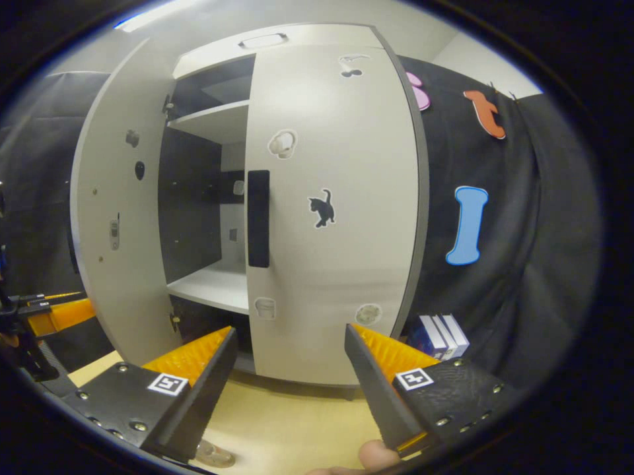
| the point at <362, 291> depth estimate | 12.9 in |
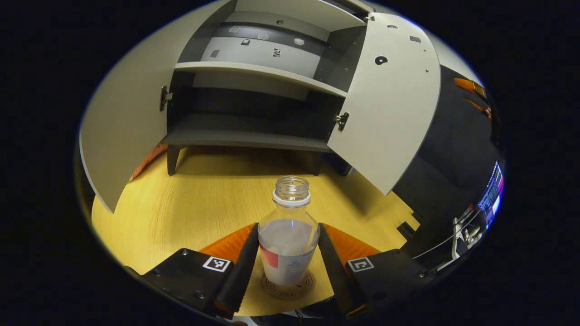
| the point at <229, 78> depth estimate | 16.7 in |
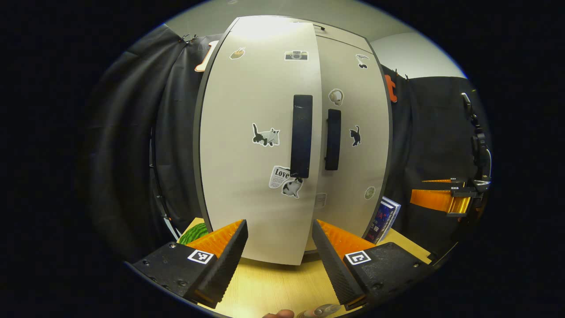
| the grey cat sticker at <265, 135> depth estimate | 9.7 in |
